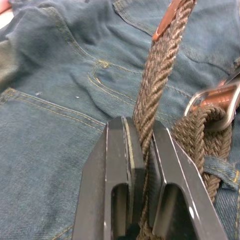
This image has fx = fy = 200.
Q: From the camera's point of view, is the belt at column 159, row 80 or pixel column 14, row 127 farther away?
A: pixel column 14, row 127
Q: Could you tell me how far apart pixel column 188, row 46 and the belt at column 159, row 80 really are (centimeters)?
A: 18.4 centimeters
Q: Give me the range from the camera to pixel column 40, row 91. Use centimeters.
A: 23.0 centimeters
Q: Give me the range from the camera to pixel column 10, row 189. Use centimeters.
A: 16.8 centimeters
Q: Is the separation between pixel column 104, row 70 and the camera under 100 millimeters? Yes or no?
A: no
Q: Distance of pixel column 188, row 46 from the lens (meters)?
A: 0.229 meters
